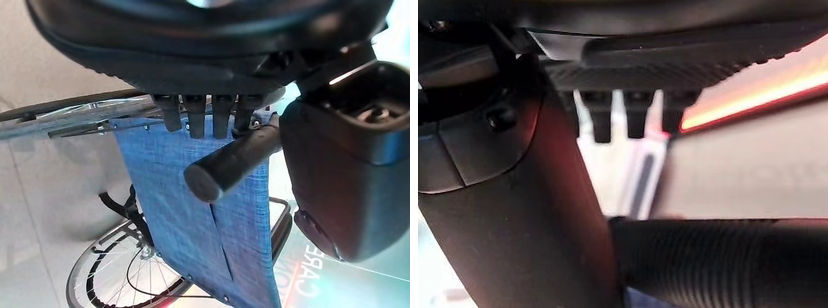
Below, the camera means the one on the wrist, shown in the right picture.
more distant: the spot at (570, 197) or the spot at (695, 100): The spot at (695, 100)
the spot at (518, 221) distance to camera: 6.1 cm
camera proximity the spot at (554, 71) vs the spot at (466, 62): The spot at (466, 62)
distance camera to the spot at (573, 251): 6.9 cm
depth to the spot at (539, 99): 6.0 cm
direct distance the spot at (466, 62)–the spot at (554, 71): 2.7 cm
